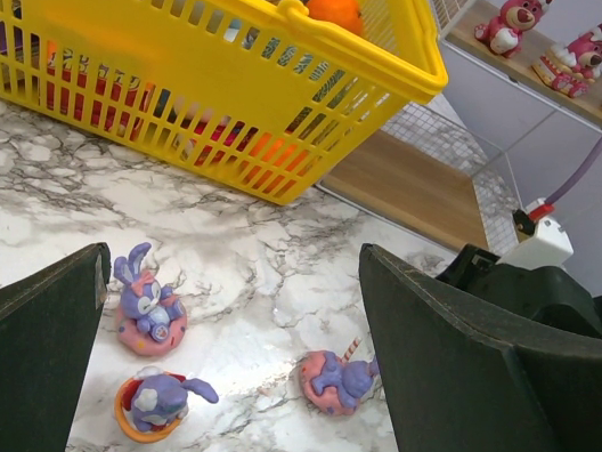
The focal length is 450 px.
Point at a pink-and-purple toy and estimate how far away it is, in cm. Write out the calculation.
Location: (153, 317)
Endpoints: (117, 318), (171, 288)
Apparent size = √((171 − 117)² + (318 − 288)²) = 62 px
Physical size ≈ 5.2 cm
Distance = focal length × physical size / apparent size = 450 × 5.2 / 62 = 37.7 cm
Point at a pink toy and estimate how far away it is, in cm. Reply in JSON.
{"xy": [523, 10], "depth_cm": 42.5}
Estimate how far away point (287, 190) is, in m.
0.51
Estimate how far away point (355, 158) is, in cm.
66.0
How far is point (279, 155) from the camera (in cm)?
47.0
